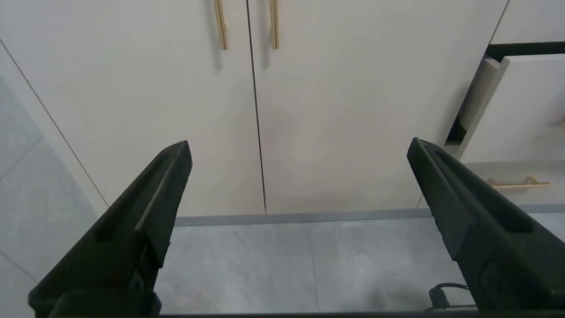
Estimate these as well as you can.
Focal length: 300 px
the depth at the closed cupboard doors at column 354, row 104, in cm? Close to 56.9 cm.
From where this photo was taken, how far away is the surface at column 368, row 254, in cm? I'd say 80.3 cm.
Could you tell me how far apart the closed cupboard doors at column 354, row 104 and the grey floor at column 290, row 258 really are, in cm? Just about 45.5 cm.
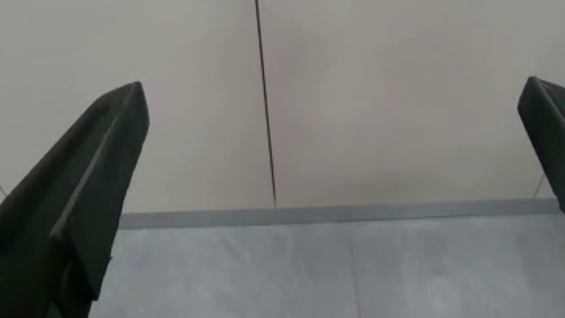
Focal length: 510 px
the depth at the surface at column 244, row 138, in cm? Close to 68.2 cm.
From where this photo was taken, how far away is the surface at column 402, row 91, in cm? I'd say 62.7 cm.
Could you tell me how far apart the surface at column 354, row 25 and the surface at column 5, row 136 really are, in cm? Just about 48.1 cm.
